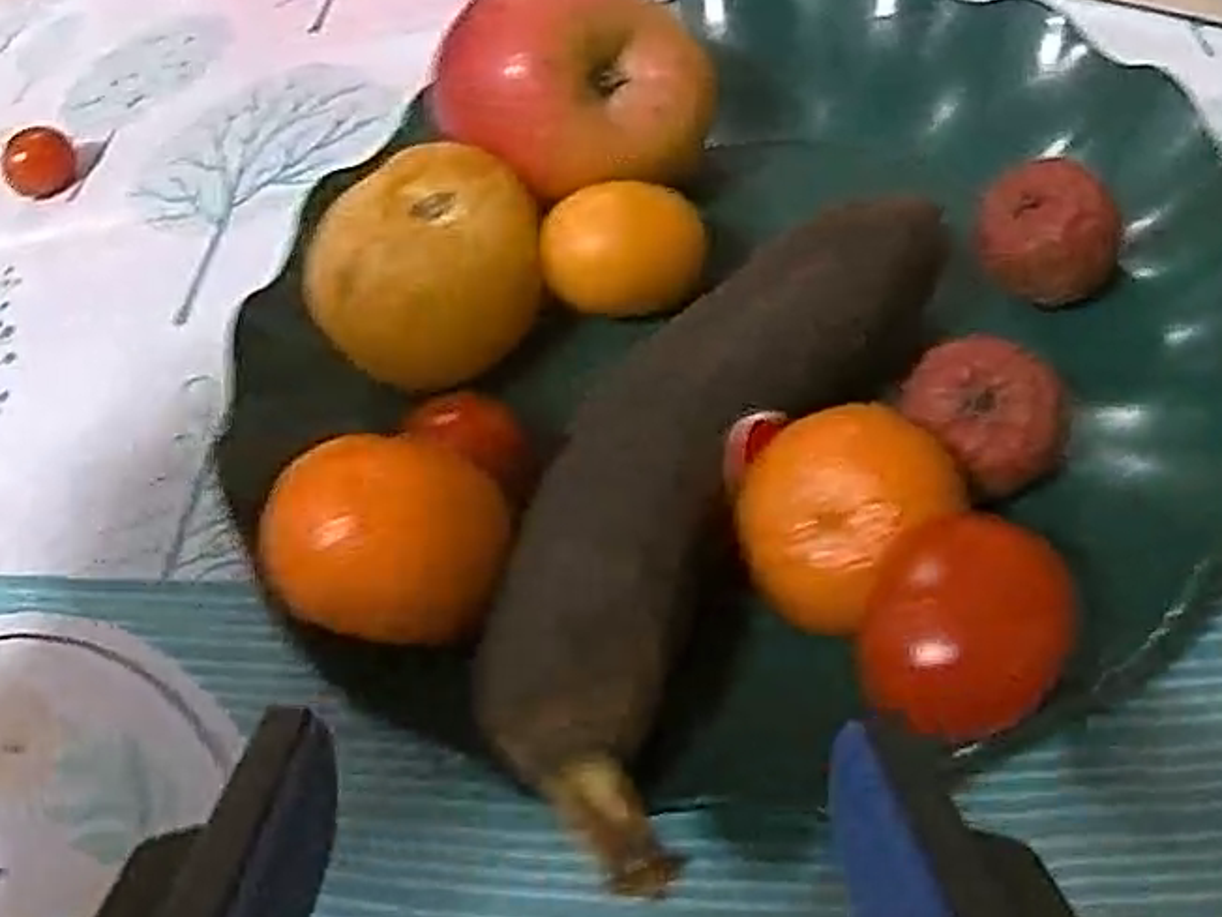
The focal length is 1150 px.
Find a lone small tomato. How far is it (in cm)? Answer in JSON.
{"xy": [36, 162], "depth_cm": 39.1}
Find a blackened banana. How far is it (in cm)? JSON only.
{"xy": [692, 458], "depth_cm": 20.7}
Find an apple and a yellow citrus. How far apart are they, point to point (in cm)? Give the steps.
Apple: at (580, 77), depth ~ 25.9 cm
Yellow citrus: at (424, 265), depth ~ 24.1 cm
Difference in the image plane ~ 5.8 cm
Depth difference = 25.9 - 24.1 = 1.8 cm
Distance = sqrt(difference in the image plane**2 + depth difference**2) = sqrt(5.8**2 + 1.8**2) = 6.1 cm
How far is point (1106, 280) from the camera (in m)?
0.229
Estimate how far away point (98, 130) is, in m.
0.426
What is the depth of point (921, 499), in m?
0.185
